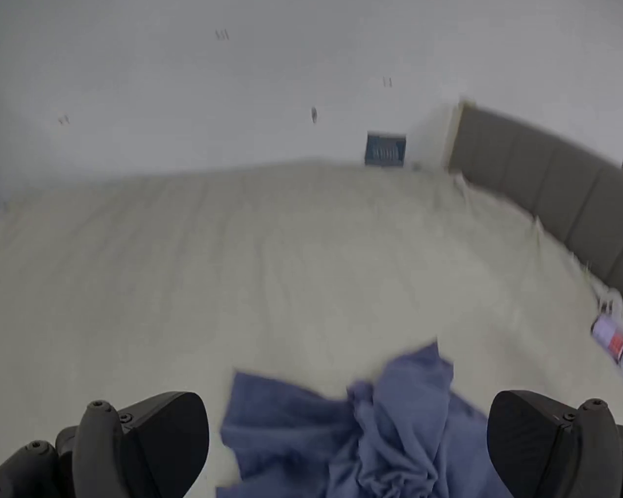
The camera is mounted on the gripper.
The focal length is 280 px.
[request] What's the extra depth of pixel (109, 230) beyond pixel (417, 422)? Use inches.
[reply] ~13.2in.
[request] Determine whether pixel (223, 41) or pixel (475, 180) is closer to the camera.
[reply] Pixel (223, 41).
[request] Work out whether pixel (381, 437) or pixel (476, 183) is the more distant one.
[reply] Pixel (476, 183).
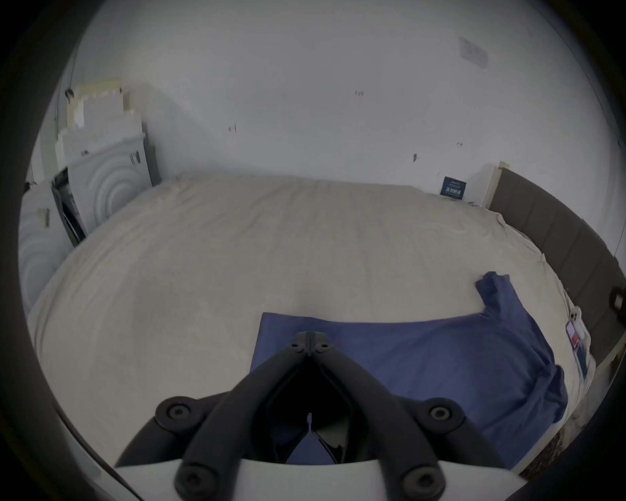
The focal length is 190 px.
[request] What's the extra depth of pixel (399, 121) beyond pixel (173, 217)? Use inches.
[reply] ~9.5in.
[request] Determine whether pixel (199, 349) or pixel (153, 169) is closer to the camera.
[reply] Pixel (199, 349).
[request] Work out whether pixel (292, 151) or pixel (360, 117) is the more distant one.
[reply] Pixel (292, 151).
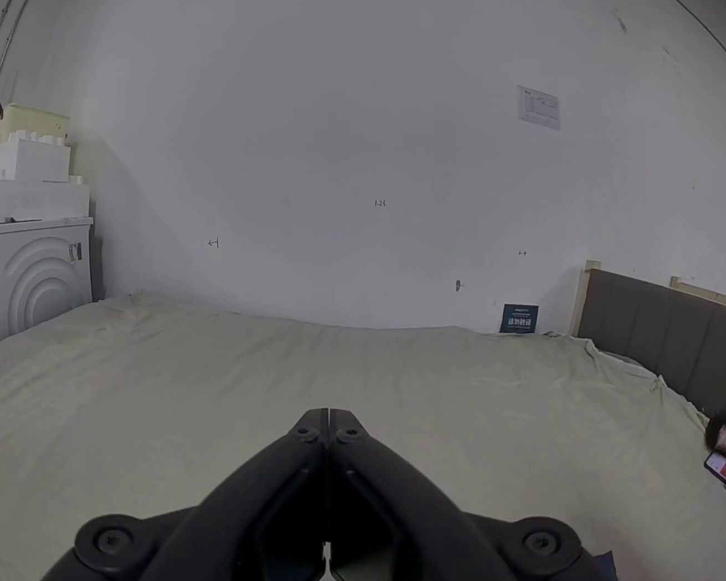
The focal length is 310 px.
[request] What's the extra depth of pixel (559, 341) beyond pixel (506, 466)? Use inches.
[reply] ~25.0in.
